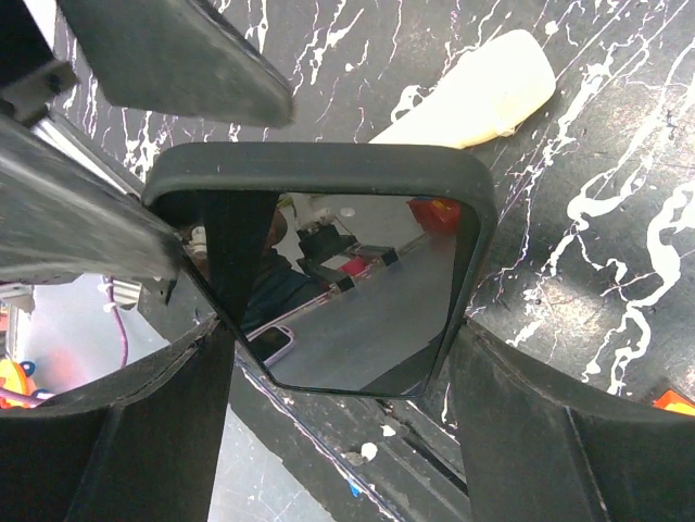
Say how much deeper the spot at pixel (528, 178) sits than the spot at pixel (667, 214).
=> 3.6 centimeters
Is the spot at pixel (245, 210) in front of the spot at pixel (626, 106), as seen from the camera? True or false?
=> true
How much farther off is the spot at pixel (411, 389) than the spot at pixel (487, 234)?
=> 9.1 centimeters
